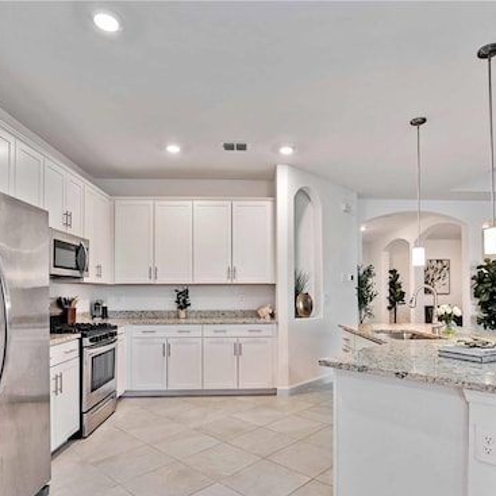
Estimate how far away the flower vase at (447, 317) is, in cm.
300.3
